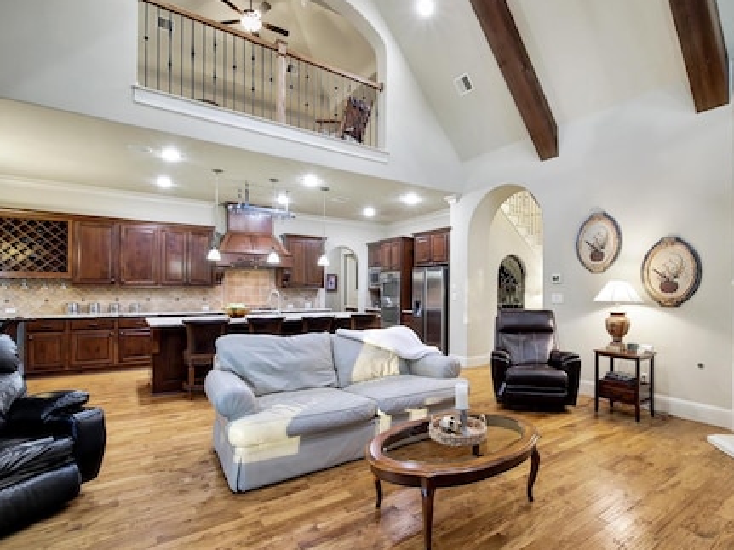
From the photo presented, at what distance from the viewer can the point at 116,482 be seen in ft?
8.96

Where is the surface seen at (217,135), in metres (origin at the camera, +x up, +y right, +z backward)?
(1.42, -1.48, -4.56)

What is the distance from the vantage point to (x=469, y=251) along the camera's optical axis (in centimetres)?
616

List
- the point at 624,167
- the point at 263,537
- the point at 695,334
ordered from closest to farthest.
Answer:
the point at 263,537, the point at 695,334, the point at 624,167

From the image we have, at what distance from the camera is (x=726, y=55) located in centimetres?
327

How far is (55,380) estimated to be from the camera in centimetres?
587

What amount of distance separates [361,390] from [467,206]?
3.99 m

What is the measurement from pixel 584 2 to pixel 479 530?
473 cm

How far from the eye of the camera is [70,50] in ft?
12.9

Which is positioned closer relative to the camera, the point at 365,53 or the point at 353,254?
the point at 365,53

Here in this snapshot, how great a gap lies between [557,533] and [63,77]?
196 inches

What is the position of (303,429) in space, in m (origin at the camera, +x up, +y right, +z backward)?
(-1.00, -0.37, -2.61)

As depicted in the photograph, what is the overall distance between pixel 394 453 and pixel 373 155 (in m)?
4.12

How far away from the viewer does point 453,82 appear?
18.2 ft

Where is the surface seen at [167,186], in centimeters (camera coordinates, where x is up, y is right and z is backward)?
(126, -282, -651)

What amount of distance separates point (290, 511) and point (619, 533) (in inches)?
69.2

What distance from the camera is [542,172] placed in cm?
509

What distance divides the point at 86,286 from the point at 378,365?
5.47 m

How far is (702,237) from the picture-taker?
11.1ft

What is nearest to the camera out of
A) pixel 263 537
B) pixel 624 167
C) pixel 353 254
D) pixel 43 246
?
pixel 263 537

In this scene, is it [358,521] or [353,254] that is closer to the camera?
[358,521]

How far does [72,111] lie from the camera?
12.9 feet

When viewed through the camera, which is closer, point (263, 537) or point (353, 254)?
point (263, 537)
